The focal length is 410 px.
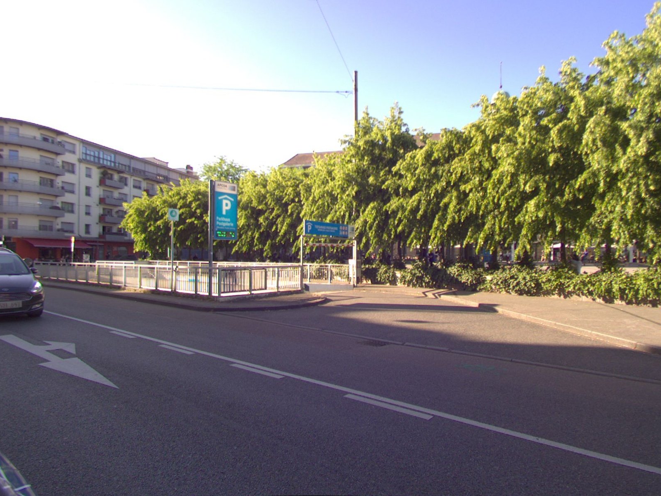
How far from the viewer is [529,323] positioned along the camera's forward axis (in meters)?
9.70

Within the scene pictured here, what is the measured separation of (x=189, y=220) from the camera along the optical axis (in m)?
32.9

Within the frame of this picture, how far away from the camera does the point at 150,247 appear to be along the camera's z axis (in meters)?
34.9

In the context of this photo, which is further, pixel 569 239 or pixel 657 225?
pixel 569 239

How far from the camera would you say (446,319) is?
33.7 ft

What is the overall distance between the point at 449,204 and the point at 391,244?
4.61 meters

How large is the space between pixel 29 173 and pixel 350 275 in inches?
2033

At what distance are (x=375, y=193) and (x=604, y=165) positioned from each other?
997 centimetres

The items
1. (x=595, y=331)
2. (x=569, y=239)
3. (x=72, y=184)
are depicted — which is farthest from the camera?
(x=72, y=184)

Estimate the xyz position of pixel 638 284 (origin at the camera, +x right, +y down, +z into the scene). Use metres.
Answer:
(8.72, 1.00, 12.01)

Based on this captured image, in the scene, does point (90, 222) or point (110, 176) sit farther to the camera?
point (110, 176)

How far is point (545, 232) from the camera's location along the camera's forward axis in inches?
556

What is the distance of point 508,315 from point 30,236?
58.6 m

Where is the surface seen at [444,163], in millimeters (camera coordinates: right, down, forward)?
(4664, -3378, 17075)

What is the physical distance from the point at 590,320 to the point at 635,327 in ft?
3.01

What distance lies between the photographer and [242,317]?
11035 millimetres

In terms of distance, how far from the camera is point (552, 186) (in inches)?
515

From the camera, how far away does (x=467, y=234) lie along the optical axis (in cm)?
1634

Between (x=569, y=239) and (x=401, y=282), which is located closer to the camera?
(x=569, y=239)

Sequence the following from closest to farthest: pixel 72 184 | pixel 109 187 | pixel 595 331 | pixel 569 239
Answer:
pixel 595 331
pixel 569 239
pixel 72 184
pixel 109 187

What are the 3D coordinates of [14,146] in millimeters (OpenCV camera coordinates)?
(-39382, -12309, 49924)

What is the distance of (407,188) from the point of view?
18.4m

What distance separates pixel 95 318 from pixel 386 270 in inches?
527
